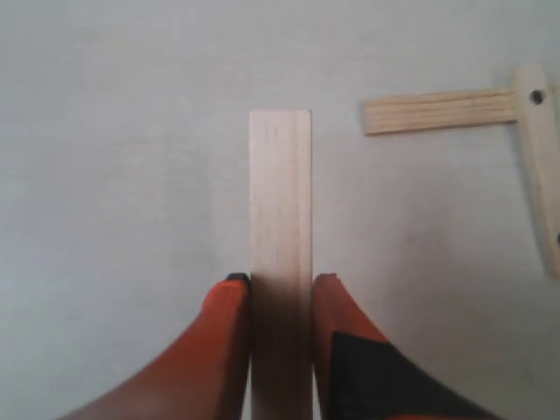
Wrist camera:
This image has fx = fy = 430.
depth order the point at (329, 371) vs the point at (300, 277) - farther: The point at (300, 277).
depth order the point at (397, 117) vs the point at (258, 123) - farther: The point at (397, 117).
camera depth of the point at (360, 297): 21.0 cm.
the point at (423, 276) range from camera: 21.6 cm.
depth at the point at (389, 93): 23.2 cm.
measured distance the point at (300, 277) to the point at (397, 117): 14.1 cm.
